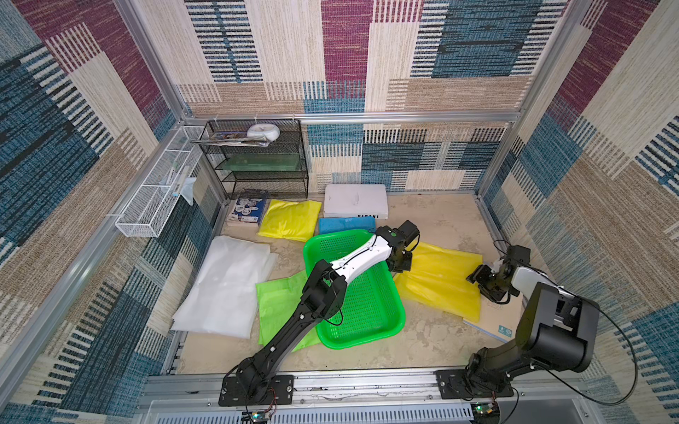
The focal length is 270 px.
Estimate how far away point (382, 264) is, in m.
0.88
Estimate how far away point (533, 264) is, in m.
0.94
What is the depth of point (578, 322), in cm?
48.2
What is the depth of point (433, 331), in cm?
85.2
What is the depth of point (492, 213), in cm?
119.3
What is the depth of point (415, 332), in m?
0.85
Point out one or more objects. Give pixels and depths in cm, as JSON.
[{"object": "white flat box", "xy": [340, 200], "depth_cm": 116.1}]
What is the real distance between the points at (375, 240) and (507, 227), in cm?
68.3
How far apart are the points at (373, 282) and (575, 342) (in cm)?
56.7
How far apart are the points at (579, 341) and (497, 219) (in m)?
0.78
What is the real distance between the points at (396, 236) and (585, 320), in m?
0.41
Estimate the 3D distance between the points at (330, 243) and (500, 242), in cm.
71.4
